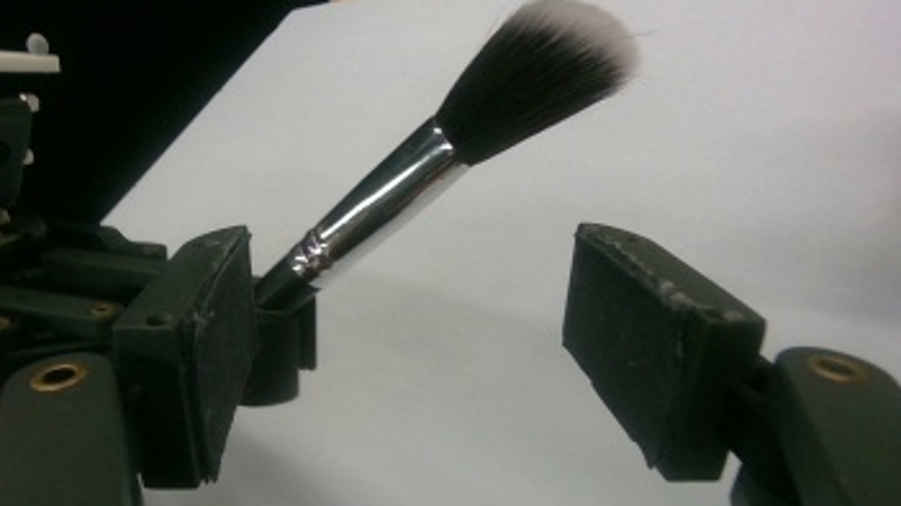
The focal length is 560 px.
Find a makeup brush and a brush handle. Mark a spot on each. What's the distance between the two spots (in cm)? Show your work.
Makeup brush: at (555, 60), depth: about 10.0 cm
Brush handle: at (411, 175), depth: about 11.7 cm
Difference in the image plane: about 3.0 cm
Depth difference = 11.7 - 10.0 = 1.7 cm
Total distance = sqrt(difference in the image plane^2 + depth difference^2) = sqrt(3.0^2 + 1.7^2) = 3.4 cm
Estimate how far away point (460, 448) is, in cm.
21.3
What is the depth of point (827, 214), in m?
0.201
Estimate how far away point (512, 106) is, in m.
0.105
